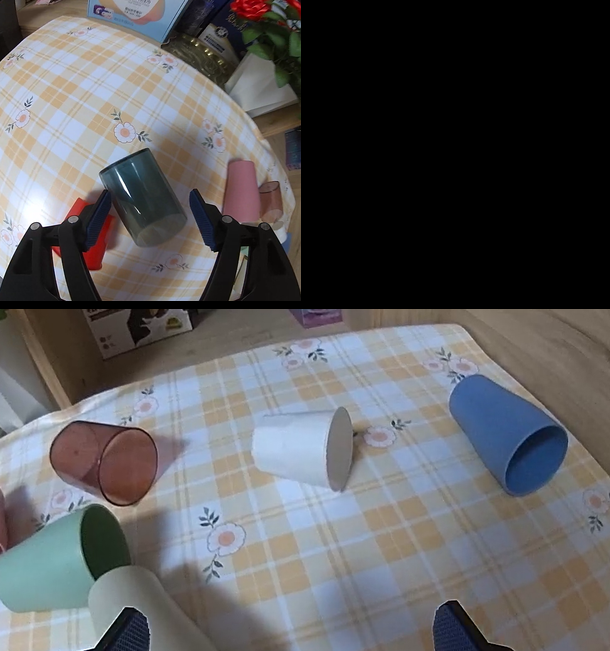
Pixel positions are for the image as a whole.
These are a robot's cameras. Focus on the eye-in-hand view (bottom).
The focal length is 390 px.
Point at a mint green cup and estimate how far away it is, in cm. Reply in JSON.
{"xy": [59, 561], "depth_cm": 22.8}
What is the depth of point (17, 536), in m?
0.34
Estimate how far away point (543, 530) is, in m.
0.27
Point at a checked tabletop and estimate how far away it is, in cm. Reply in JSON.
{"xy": [419, 570], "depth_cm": 26.4}
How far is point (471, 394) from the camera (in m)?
0.31
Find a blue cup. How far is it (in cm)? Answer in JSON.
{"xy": [511, 443], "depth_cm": 25.6}
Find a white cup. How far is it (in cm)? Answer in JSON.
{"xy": [304, 455], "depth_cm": 28.3}
